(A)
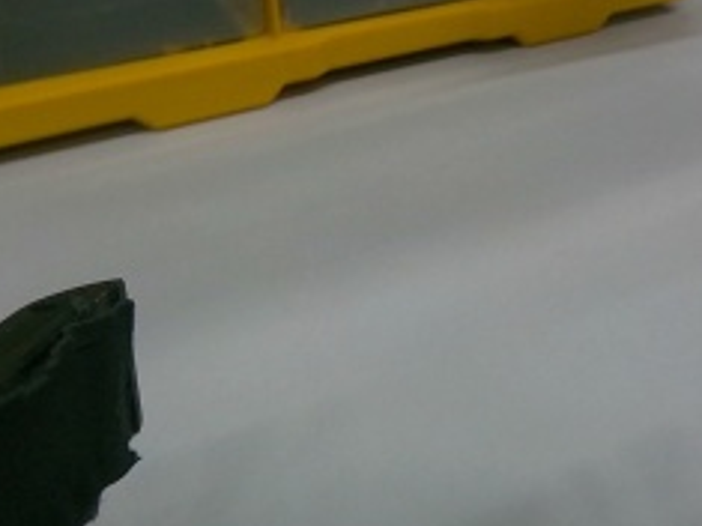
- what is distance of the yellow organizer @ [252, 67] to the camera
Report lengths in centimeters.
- By my estimate, the yellow organizer @ [252, 67] is 27.9 centimetres from the camera.
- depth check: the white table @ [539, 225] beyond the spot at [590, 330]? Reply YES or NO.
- YES.
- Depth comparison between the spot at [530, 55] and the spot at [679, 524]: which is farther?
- Between the spot at [679, 524] and the spot at [530, 55], the one that lies farther from the camera is the spot at [530, 55].
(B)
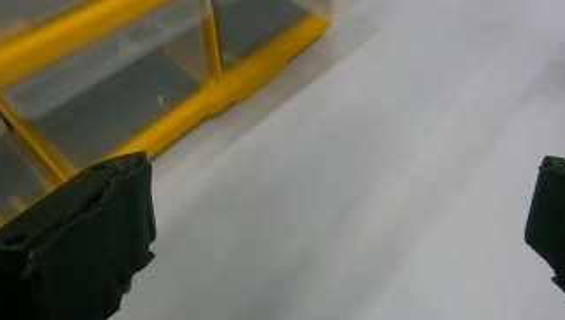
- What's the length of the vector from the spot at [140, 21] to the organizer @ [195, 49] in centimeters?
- As the crow flies, the spot at [140, 21] to the organizer @ [195, 49] is 5.5 centimetres.
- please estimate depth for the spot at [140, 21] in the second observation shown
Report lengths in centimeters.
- Looking through the camera, the spot at [140, 21] in the second observation shown is about 19.6 centimetres away.
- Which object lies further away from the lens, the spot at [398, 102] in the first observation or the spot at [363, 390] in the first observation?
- Between the spot at [398, 102] in the first observation and the spot at [363, 390] in the first observation, the more distant from the lens is the spot at [398, 102] in the first observation.
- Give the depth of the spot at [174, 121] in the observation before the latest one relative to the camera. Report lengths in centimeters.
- The distance between the lens and the spot at [174, 121] in the observation before the latest one is 27.7 centimetres.
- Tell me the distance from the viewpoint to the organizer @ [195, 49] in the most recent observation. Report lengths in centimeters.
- From the lens, the organizer @ [195, 49] in the most recent observation is about 25.0 centimetres away.
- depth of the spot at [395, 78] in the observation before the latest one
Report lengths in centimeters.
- Relative to the camera, the spot at [395, 78] in the observation before the latest one sits at a depth of 31.0 centimetres.
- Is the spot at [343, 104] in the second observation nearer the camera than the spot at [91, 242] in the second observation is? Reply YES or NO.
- NO.
